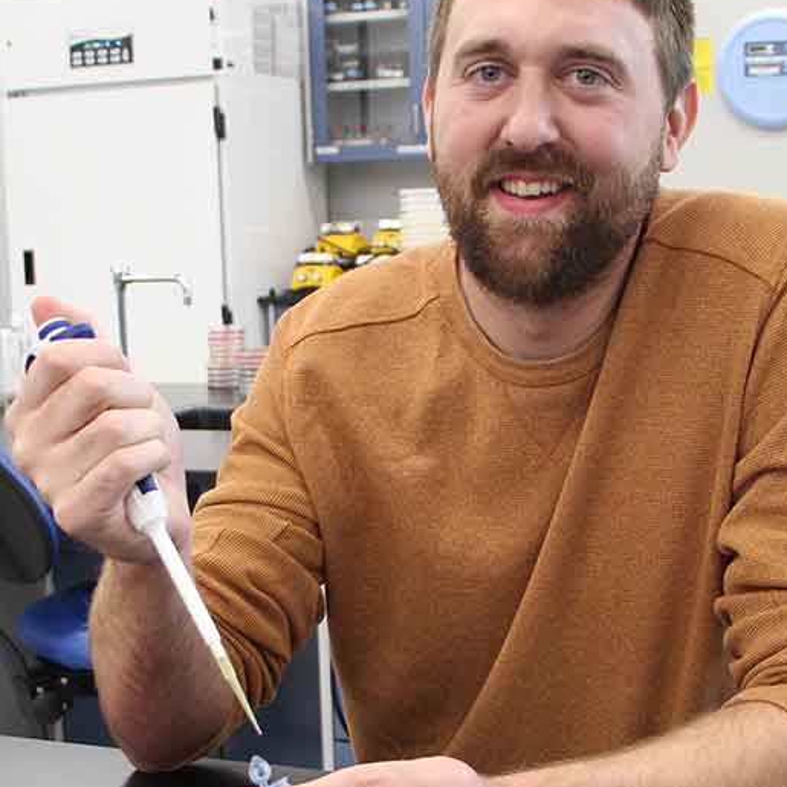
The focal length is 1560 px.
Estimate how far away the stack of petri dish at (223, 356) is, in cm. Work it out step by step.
Opposite edges: (228, 323), (222, 391)
Real size ≈ 17.3 cm
Apparent size = √((228 − 222)² + (391 − 323)²) = 68 px
Depth = focal length × real size ÷ apparent size = 1560 × 17.3 ÷ 68 = 396.9 cm
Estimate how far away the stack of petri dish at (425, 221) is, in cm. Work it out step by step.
Opposite edges: (422, 187), (422, 246)
Real size ≈ 17.0 cm
Apparent size = 246 − 187 = 59 px
Depth = focal length × real size ÷ apparent size = 1560 × 17.0 ÷ 59 = 449.5 cm
